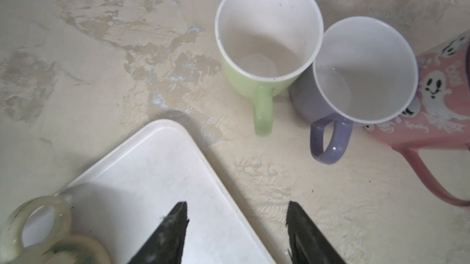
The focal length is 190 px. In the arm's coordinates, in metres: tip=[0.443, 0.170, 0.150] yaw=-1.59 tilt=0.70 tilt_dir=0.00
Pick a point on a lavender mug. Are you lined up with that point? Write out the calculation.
Lavender mug: pixel (377, 79)
Going straight down, the gripper lands at: (237, 183)
Gap right in the image ≈ 0.142 m
Gap up in the image ≈ 0.099 m
Image right, in the arm's axes = (cos(yaw), sin(yaw)) = (cos(-1.59), sin(-1.59)) = (-0.019, -1.000)
Image up, in the arm's axes = (-sin(yaw), cos(yaw)) = (1.000, -0.019)
Move = gap right × image right + gap up × image up = 0.142 × (-0.019, -1.000) + 0.099 × (1.000, -0.019) = (0.096, -0.144) m
Goal = tip + move = (0.443, 0.170) + (0.096, -0.144) = (0.539, 0.026) m
Distance to move = √(0.096² + (-0.144)²) = 0.173 m
Lined up (within 0.02 m)? 0.173 ≥ 0.02, so no
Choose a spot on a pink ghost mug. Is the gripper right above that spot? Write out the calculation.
Pink ghost mug: pixel (453, 116)
Going straight down, the gripper lands at: (237, 183)
Gap right in the image ≈ 0.153 m
Gap up in the image ≈ 0.053 m
Image right, in the arm's axes = (cos(yaw), sin(yaw)) = (cos(-1.59), sin(-1.59)) = (-0.019, -1.000)
Image up, in the arm's axes = (-sin(yaw), cos(yaw)) = (1.000, -0.019)
Move = gap right × image right + gap up × image up = 0.153 × (-0.019, -1.000) + 0.053 × (1.000, -0.019) = (0.050, -0.154) m
Goal = tip + move = (0.443, 0.170) + (0.050, -0.154) = (0.493, 0.016) m
Distance to move = √(0.050² + (-0.154)²) = 0.162 m
Lined up (within 0.02 m)? 0.162 ≥ 0.02, so no
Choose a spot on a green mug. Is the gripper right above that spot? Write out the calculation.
Green mug: pixel (269, 21)
Going straight down, the gripper lands at: (237, 183)
Gap right in the image ≈ 0.032 m
Gap up in the image ≈ 0.152 m
Image right, in the arm's axes = (cos(yaw), sin(yaw)) = (cos(-1.59), sin(-1.59)) = (-0.019, -1.000)
Image up, in the arm's axes = (-sin(yaw), cos(yaw)) = (1.000, -0.019)
Move = gap right × image right + gap up × image up = 0.032 × (-0.019, -1.000) + 0.152 × (1.000, -0.019) = (0.151, -0.035) m
Goal = tip + move = (0.443, 0.170) + (0.151, -0.035) = (0.594, 0.135) m
Distance to move = √(0.151² + (-0.035)²) = 0.155 m
Lined up (within 0.02 m)? 0.155 ≥ 0.02, so no
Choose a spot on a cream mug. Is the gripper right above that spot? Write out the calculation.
Cream mug: pixel (67, 256)
Going straight down, the gripper lands at: (237, 183)
Gap right in the image ≈ -0.145 m
Gap up in the image ≈ -0.050 m
Image right, in the arm's axes = (cos(yaw), sin(yaw)) = (cos(-1.59), sin(-1.59)) = (-0.019, -1.000)
Image up, in the arm's axes = (-sin(yaw), cos(yaw)) = (1.000, -0.019)
Move = gap right × image right + gap up × image up = -0.145 × (-0.019, -1.000) + (-0.050) × (1.000, -0.019) = (-0.047, 0.146) m
Goal = tip + move = (0.443, 0.170) + (-0.047, 0.146) = (0.396, 0.316) m
Distance to move = √((-0.047)² + 0.146²) = 0.153 m
Lined up (within 0.02 m)? 0.153 ≥ 0.02, so no
